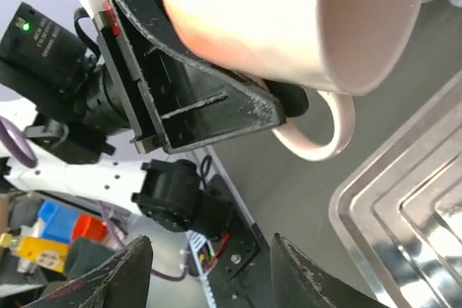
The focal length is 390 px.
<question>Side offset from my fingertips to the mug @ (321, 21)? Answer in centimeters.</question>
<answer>right 3.6</answer>
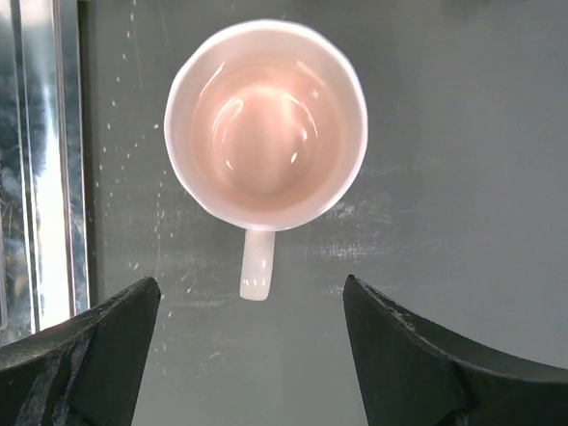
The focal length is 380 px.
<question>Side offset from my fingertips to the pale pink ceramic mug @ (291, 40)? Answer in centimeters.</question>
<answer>right 1.7</answer>
